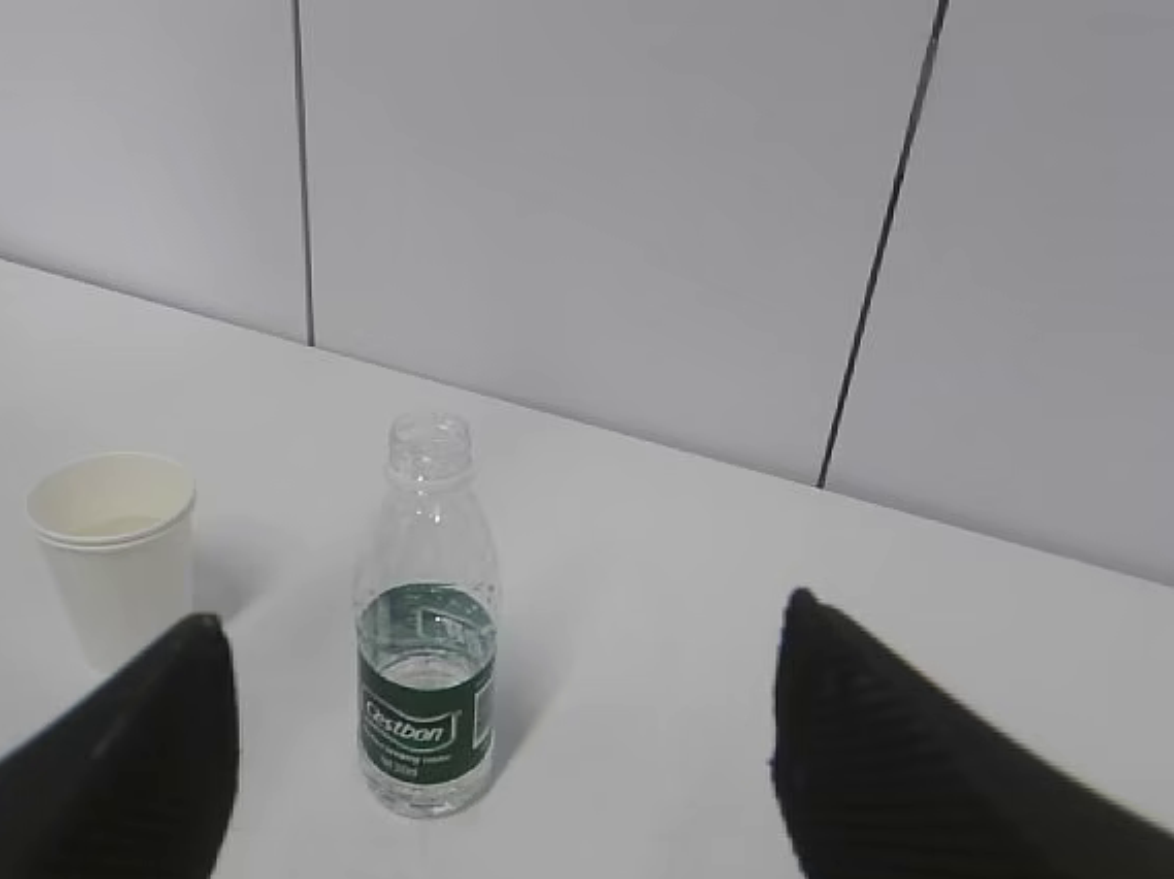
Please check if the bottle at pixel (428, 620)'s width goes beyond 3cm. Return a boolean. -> True
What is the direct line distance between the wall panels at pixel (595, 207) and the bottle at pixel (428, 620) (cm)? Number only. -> 37.4
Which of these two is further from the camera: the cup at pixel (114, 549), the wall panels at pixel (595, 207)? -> wall panels
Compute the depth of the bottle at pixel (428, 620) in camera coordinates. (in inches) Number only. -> 15.2
